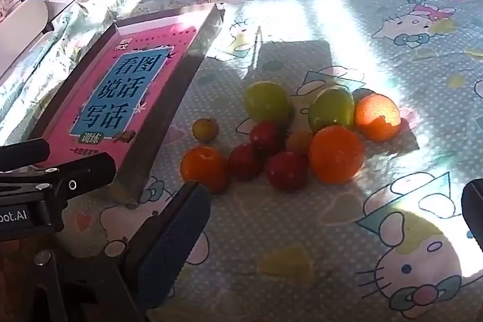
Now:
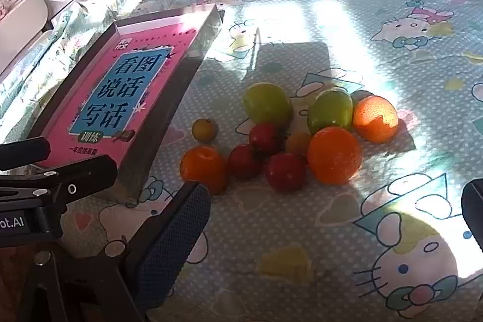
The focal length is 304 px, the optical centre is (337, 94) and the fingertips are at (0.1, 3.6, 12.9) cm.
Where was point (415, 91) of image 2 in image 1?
[417, 88]
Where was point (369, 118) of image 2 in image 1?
[371, 116]
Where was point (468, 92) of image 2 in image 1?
[471, 89]
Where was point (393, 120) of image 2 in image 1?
[395, 119]
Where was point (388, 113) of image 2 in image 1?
[390, 111]
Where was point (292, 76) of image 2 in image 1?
[293, 74]
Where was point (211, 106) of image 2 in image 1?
[212, 105]
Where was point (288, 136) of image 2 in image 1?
[289, 135]
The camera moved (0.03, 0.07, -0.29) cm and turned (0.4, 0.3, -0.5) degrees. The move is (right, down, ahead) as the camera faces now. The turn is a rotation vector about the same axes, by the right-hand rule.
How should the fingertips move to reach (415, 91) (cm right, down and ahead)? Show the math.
Match in image 1: (417, 88)
Lens distortion: small
With the camera's turn undone = (417, 88) rotated by (-0.4, -0.3, 0.5) degrees = (415, 91)
Parallax in x = 415 - 415 = 0 px, too small to triangulate
Depth ~ 28.4 cm
Right of the camera = (x - centre x) * depth / focal length = (415 - 337) * 28.4 / 304 = 7.3 cm
Down from the camera = (y - centre y) * depth / focal length = (91 - 94) * 28.4 / 304 = -0.3 cm
From the fingertips = (right, down, depth) - fingertips = (7.3, -0.3, 28.4) - (0.1, 3.6, 12.9) = (7.2, -3.9, 15.5) cm
Would the fingertips close on that exact spot? no
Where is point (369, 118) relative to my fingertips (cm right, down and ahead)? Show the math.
Match in image 1: (371, 116)
Lens distortion: small
With the camera's turn undone = (371, 116) rotated by (-0.4, -0.3, 0.5) degrees = (369, 118)
Parallax in x = 369 - 369 = 0 px, too small to triangulate
Depth ~ 23.9 cm
Right of the camera = (x - centre x) * depth / focal length = (369 - 337) * 23.9 / 304 = 2.5 cm
Down from the camera = (y - centre y) * depth / focal length = (118 - 94) * 23.9 / 304 = 1.9 cm
From the fingertips = (right, down, depth) - fingertips = (2.5, 1.9, 23.9) - (0.1, 3.6, 12.9) = (2.4, -1.7, 11.0) cm
Would the fingertips close on that exact spot? no
